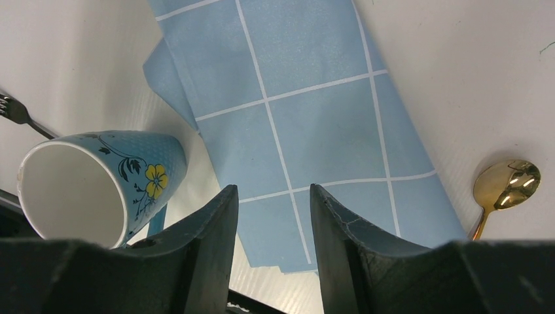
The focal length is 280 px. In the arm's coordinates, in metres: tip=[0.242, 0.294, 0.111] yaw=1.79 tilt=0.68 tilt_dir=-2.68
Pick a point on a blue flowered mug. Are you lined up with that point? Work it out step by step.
Blue flowered mug: pixel (68, 199)
Spot straight below the gripper: (296, 150)
Error right in the picture ≈ -0.163 m
Error up in the picture ≈ -0.028 m
Picture right, in the arm's axes = (cos(yaw), sin(yaw)) = (cos(1.79), sin(1.79)) = (-0.217, 0.976)
Picture up, in the arm's axes = (-sin(yaw), cos(yaw)) = (-0.976, -0.217)
Move = error right * picture right + error up * picture up = -0.163 * (-0.217, 0.976) + (-0.028) * (-0.976, -0.217) = (0.063, -0.153) m
New position = tip + move = (0.242, 0.294) + (0.063, -0.153) = (0.305, 0.141) m
Length of the move = sqrt(0.063^2 + (-0.153)^2) = 0.165 m
Lined up (within 0.02 m)? 0.165 >= 0.02, so no
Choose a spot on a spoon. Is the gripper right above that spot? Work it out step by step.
Spoon: pixel (507, 182)
Spot straight below the gripper: (296, 150)
Error right in the picture ≈ 0.159 m
Error up in the picture ≈ -0.015 m
Picture right, in the arm's axes = (cos(yaw), sin(yaw)) = (cos(1.79), sin(1.79)) = (-0.217, 0.976)
Picture up, in the arm's axes = (-sin(yaw), cos(yaw)) = (-0.976, -0.217)
Move = error right * picture right + error up * picture up = 0.159 * (-0.217, 0.976) + (-0.015) * (-0.976, -0.217) = (-0.020, 0.158) m
New position = tip + move = (0.242, 0.294) + (-0.020, 0.158) = (0.222, 0.452) m
Length of the move = sqrt((-0.020)^2 + 0.158^2) = 0.159 m
Lined up (within 0.02 m)? 0.159 >= 0.02, so no
